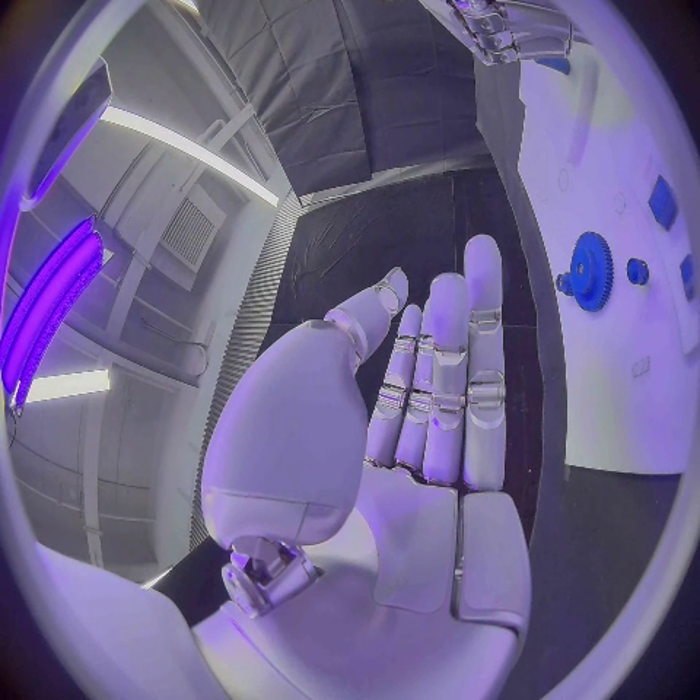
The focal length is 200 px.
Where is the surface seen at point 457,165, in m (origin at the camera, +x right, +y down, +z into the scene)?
(0.563, -0.810, 0.815)

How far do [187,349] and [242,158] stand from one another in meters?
1.981

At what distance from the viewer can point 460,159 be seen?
0.806 m

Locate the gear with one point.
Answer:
(591, 270)

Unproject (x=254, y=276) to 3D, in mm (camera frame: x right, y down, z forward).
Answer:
(-807, -492, 1459)

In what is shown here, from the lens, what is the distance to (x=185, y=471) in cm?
114.3

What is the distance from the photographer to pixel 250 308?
1373mm

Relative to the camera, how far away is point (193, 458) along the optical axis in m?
1.214

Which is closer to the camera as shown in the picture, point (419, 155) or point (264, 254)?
point (419, 155)

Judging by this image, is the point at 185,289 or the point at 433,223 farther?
the point at 185,289

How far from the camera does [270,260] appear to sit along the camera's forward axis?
1397mm

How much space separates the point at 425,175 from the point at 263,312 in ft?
3.997

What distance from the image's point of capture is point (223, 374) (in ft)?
4.458

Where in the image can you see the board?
[611, 363]

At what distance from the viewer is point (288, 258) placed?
1.217 meters

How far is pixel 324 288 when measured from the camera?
1002 mm

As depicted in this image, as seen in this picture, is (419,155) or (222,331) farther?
(222,331)

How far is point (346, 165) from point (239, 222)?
4.281ft

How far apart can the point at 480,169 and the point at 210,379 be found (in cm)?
216.8
